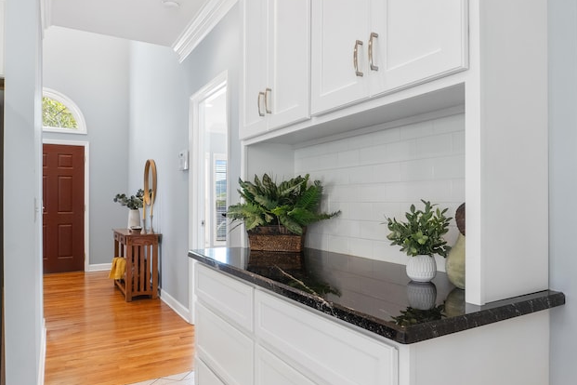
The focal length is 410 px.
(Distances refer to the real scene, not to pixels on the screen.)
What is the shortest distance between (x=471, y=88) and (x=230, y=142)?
2.29 m

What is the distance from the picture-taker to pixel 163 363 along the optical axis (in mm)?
2963

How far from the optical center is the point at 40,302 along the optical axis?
10.1 ft

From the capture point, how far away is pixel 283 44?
1.84 metres

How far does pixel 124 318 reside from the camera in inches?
160

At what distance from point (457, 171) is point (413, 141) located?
24cm

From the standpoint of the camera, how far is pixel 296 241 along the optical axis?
6.74ft

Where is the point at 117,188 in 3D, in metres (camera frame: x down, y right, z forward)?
(-0.07, -2.92, 6.91)

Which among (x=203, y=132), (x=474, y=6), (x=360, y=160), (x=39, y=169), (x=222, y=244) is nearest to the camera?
(x=474, y=6)

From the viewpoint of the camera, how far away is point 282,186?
2057 millimetres

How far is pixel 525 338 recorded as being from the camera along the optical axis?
110 cm

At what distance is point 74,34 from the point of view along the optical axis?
21.7 feet

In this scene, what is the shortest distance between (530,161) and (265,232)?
4.11 ft

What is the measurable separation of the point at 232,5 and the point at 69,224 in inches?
200

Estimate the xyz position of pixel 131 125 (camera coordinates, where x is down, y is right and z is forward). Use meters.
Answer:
(-1.13, -2.63, 6.80)

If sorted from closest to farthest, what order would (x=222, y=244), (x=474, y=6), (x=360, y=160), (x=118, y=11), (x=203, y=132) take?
(x=474, y=6)
(x=360, y=160)
(x=118, y=11)
(x=203, y=132)
(x=222, y=244)

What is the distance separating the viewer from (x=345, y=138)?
6.42 feet

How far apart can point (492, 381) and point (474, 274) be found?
271 millimetres

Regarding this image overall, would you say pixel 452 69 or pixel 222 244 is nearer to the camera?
pixel 452 69

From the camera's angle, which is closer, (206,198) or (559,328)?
(559,328)

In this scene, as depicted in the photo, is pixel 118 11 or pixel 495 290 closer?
pixel 495 290

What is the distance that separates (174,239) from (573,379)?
3941 mm

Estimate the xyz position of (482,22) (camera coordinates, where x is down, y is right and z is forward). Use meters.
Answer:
(-0.42, 0.48, 1.01)
